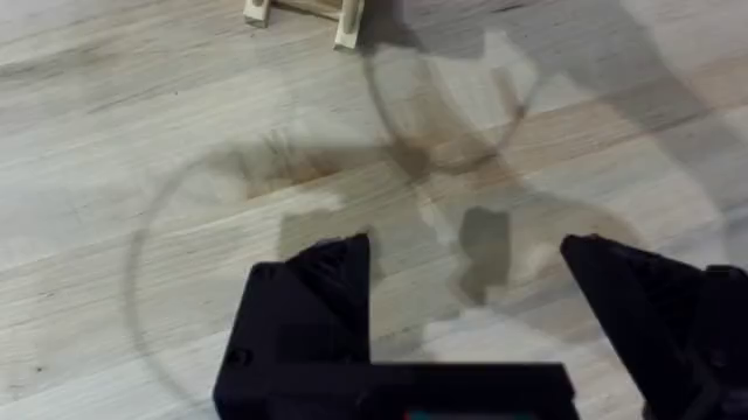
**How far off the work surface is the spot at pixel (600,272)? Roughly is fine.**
8 inches

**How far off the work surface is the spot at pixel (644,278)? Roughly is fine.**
8 inches

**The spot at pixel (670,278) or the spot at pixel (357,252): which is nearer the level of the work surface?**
the spot at pixel (357,252)

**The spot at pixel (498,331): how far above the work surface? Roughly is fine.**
0 inches

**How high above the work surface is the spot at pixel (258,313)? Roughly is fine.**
9 inches

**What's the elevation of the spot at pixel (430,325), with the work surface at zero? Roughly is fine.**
0 inches

